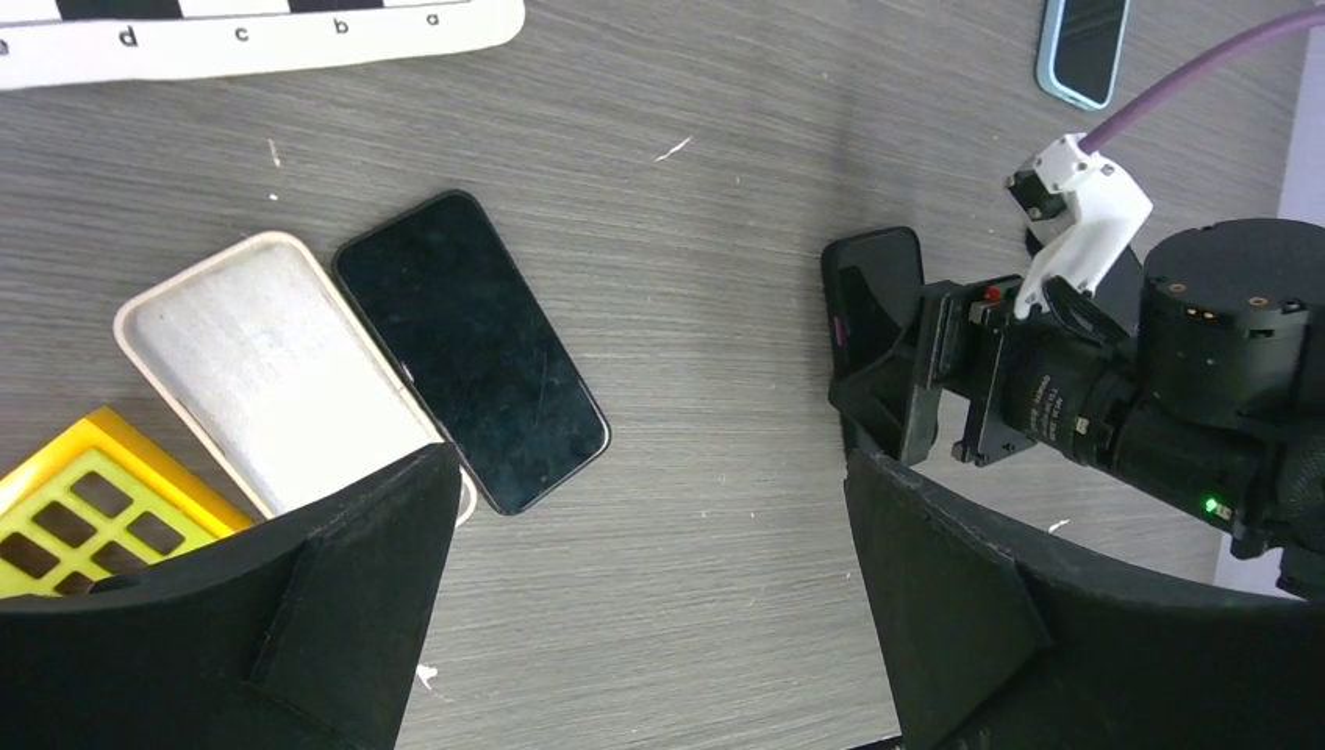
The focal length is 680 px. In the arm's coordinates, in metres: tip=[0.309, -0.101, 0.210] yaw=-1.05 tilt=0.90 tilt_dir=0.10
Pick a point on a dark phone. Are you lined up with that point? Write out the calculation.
Dark phone: pixel (430, 280)
Going straight down, the gripper lands at: (467, 390)
Gap right in the picture ≈ -0.016 m
Gap up in the picture ≈ 0.051 m
Picture right, in the arm's axes = (cos(yaw), sin(yaw)) = (cos(-1.05), sin(-1.05)) = (0.498, -0.867)
Picture up, in the arm's axes = (-sin(yaw), cos(yaw)) = (0.867, 0.498)
Move = gap right × picture right + gap up × picture up = -0.016 × (0.498, -0.867) + 0.051 × (0.867, 0.498) = (0.036, 0.039) m
Goal = tip + move = (0.309, -0.101) + (0.036, 0.039) = (0.345, -0.062) m
Length of the move = √(0.036² + 0.039²) = 0.053 m
Lined up (within 0.02 m)? 0.053 ≥ 0.02, so no
